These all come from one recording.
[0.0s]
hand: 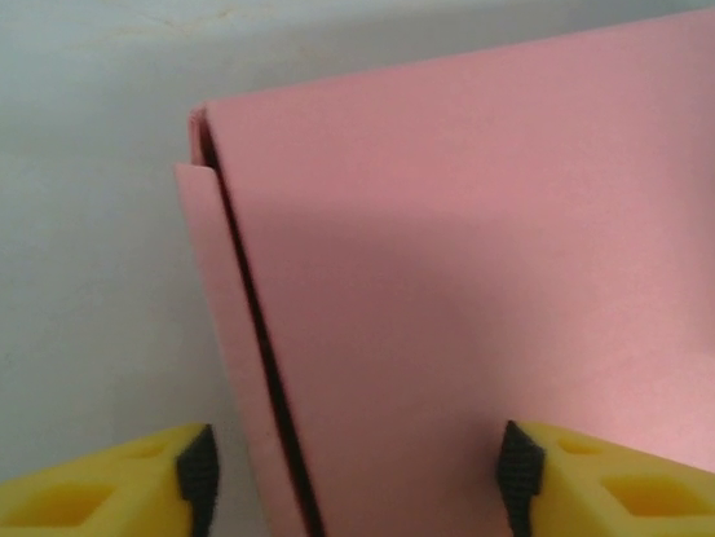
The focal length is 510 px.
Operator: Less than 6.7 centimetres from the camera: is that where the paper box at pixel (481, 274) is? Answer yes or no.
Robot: No.
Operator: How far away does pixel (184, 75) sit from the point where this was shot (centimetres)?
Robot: Roughly 12.5 centimetres.
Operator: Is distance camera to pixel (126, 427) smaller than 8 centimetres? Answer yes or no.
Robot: No.
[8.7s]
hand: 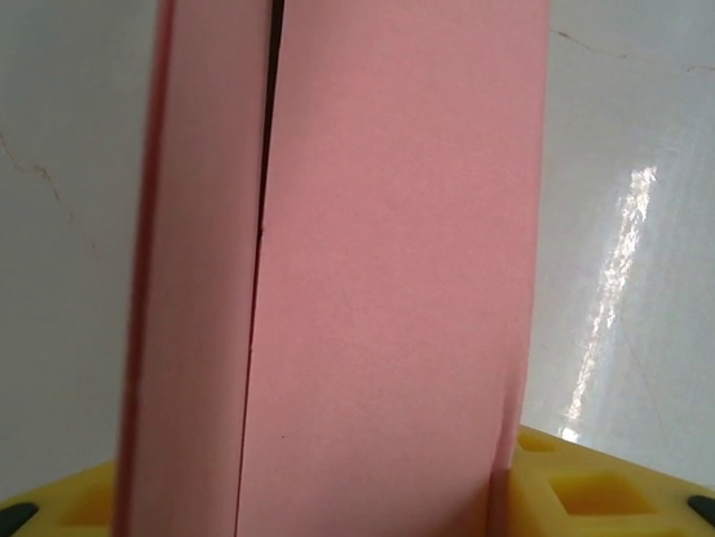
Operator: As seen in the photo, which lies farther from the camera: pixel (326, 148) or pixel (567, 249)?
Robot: Pixel (567, 249).
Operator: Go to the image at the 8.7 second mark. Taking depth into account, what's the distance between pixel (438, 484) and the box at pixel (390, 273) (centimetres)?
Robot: Roughly 2.8 centimetres.
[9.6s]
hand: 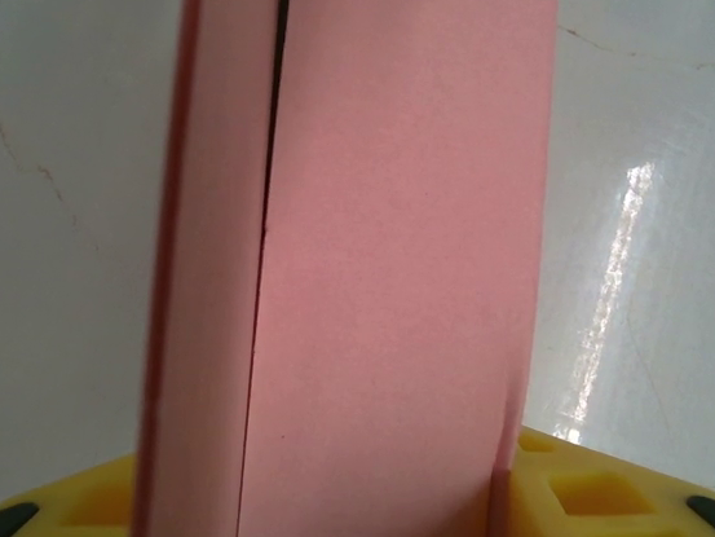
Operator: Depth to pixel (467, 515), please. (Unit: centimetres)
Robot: Roughly 6.5 centimetres.
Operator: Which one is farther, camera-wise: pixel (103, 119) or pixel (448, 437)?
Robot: Pixel (103, 119).
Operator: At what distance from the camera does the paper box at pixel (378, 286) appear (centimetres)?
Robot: Roughly 6.5 centimetres.
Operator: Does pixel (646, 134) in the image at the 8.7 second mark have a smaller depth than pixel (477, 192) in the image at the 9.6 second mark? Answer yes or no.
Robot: No.
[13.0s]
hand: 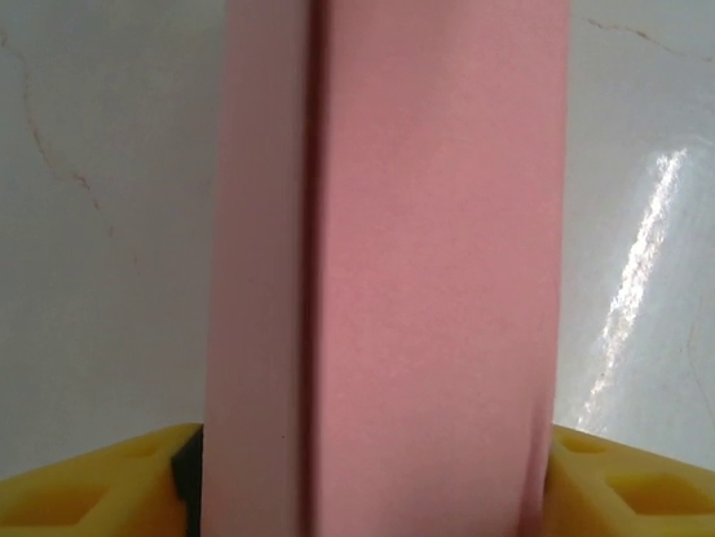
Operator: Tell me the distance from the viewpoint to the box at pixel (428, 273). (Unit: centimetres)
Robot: Roughly 6.5 centimetres.
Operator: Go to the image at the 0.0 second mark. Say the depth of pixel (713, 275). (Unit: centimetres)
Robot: Roughly 11.6 centimetres.
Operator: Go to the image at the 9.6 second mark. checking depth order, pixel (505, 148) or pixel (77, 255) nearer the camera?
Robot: Pixel (505, 148).
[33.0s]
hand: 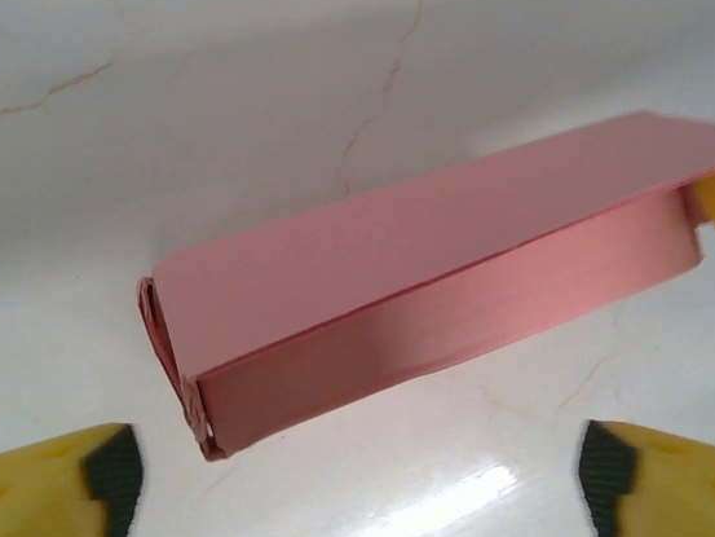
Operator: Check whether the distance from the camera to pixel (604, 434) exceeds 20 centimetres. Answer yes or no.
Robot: No.
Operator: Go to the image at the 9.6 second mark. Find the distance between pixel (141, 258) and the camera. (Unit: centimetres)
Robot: Roughly 16.7 centimetres.
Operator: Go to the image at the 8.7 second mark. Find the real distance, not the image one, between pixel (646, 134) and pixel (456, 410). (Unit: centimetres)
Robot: Roughly 15.9 centimetres.
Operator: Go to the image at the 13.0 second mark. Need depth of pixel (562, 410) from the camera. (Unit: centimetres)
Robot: Roughly 16.4 centimetres.
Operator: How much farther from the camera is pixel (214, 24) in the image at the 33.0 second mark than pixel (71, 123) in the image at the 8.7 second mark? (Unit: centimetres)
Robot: 4.2 centimetres.
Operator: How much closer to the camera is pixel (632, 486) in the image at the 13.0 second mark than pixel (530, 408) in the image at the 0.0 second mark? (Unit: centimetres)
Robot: 3.2 centimetres.
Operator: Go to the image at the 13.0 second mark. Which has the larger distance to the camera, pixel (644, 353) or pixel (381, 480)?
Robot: Pixel (644, 353).
